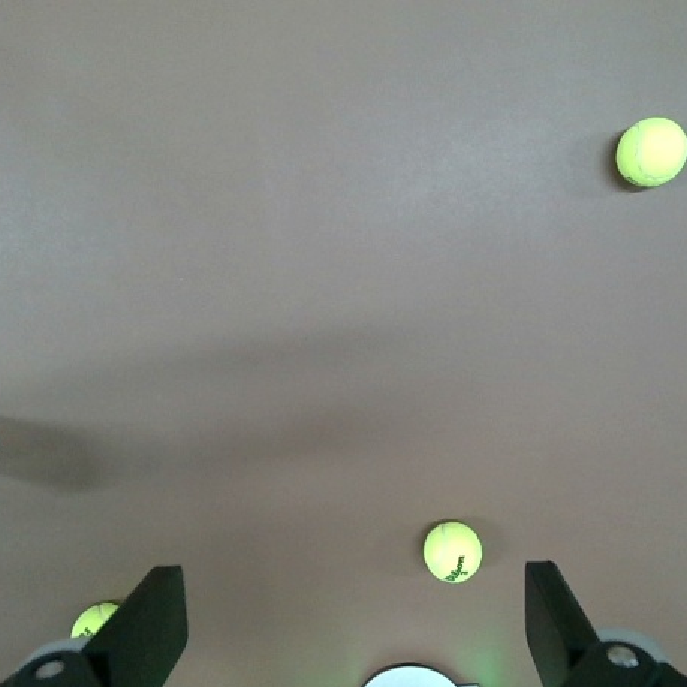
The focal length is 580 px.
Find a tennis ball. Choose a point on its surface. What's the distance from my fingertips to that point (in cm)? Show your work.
Where the fingertips would meet: at (356, 572), depth ≈ 16.4 cm
Tennis ball: at (651, 148), depth ≈ 55.9 cm
Forward = object depth - fingertip depth = 55.9 - 16.4 = 39.5 cm
Right of the fingertips ≈ 26.1 cm
Down from the fingertips ≈ -26.7 cm
Total distance = √(forward² + right² + down²) = √(39.5² + 26.1² + (-26.7)²) = 54.4 cm
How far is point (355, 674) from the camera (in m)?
0.756
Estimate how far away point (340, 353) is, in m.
0.665
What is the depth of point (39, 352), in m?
0.670
